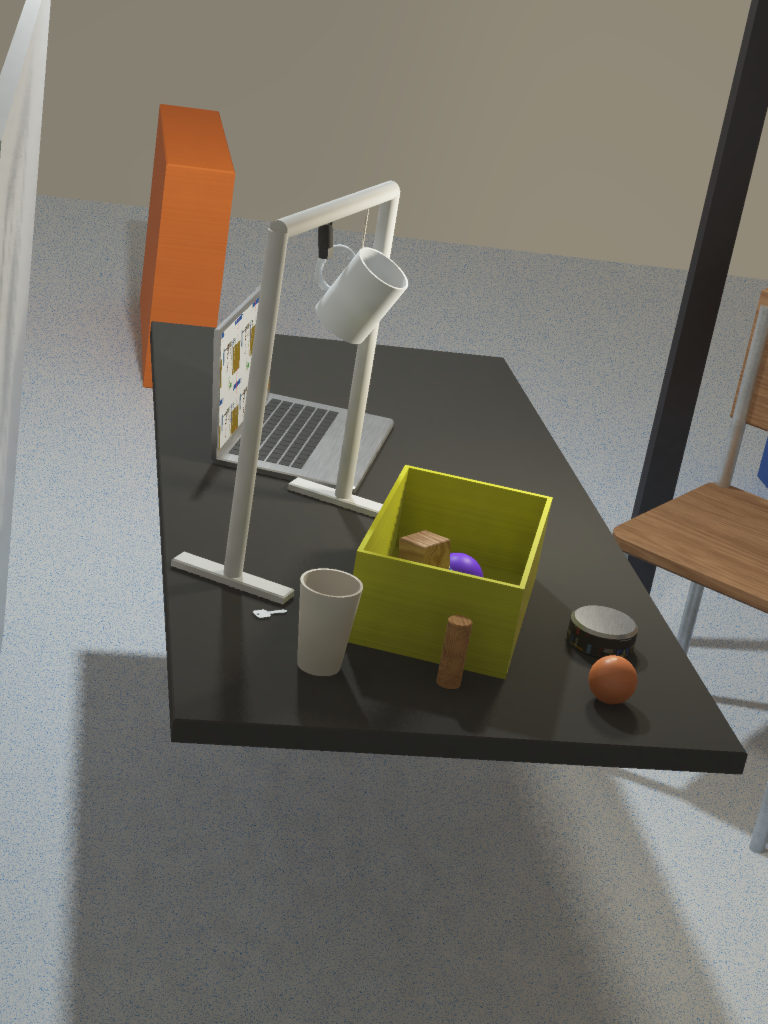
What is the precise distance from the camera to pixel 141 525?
12.409 feet

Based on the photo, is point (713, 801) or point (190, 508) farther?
point (713, 801)

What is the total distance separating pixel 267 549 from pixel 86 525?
1584mm

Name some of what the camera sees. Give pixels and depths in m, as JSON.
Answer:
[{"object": "cylinder", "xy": [454, 652], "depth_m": 1.944}, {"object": "cube", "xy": [426, 549], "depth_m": 2.004}]

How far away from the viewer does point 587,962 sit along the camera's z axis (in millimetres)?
2595

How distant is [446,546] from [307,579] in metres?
0.186

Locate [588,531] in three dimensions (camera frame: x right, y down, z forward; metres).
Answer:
(0.296, 0.028, 2.460)

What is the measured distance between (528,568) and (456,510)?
26.6cm

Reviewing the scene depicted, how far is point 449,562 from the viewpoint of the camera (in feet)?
6.688

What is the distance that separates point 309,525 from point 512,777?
92.0cm

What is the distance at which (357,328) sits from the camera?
221.0cm

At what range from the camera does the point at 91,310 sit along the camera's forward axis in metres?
5.121

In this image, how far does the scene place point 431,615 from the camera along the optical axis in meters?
1.997

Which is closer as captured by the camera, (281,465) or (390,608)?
(390,608)

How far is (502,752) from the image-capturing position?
74.34 inches

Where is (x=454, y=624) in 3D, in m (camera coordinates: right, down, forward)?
(0.080, 0.128, 1.933)

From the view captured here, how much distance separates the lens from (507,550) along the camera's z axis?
226.8 cm

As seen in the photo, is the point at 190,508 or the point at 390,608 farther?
the point at 190,508
